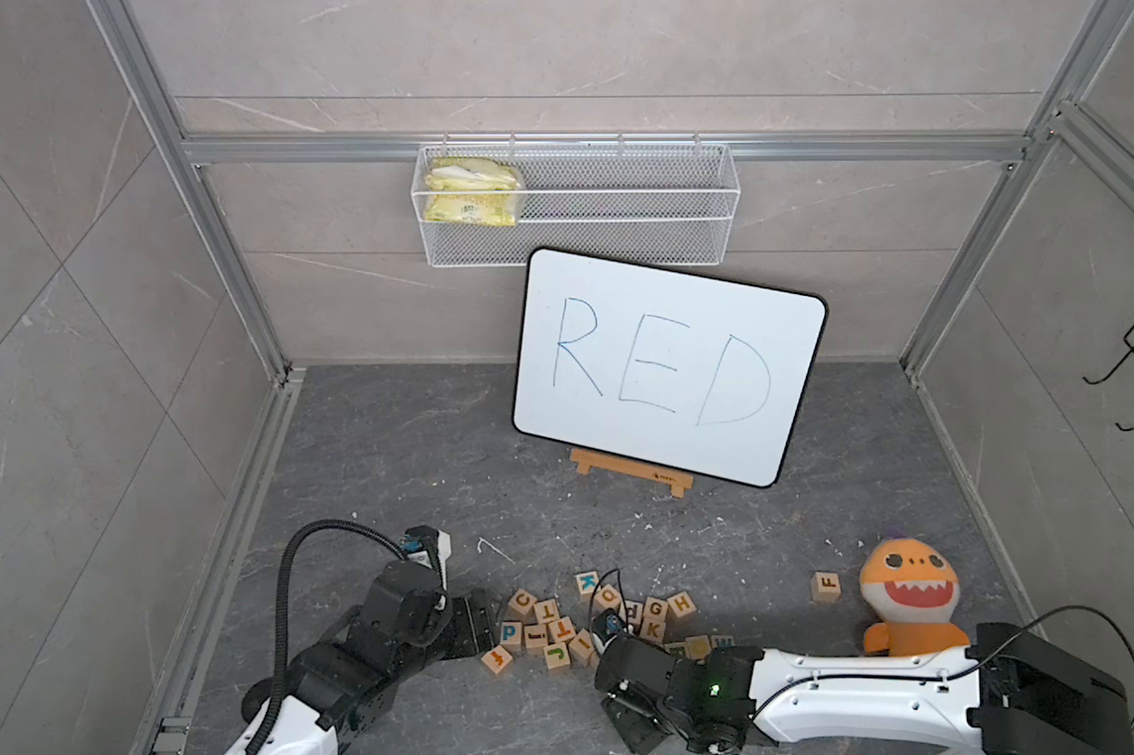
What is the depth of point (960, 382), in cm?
116.6
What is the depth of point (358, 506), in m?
1.04
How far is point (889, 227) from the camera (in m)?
1.06
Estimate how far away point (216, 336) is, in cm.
104.4
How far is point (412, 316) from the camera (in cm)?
117.7
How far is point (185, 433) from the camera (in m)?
0.98
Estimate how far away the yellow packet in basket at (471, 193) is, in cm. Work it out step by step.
Physical size ≈ 12.3 cm
Endpoints: (425, 193), (517, 193)
Size in the image = 517 - 425 = 92 px
Focal length ≈ 670 px
Distance from the camera = focal length · physical size / size in the image = 670 · 12.3 / 92 = 89.6 cm
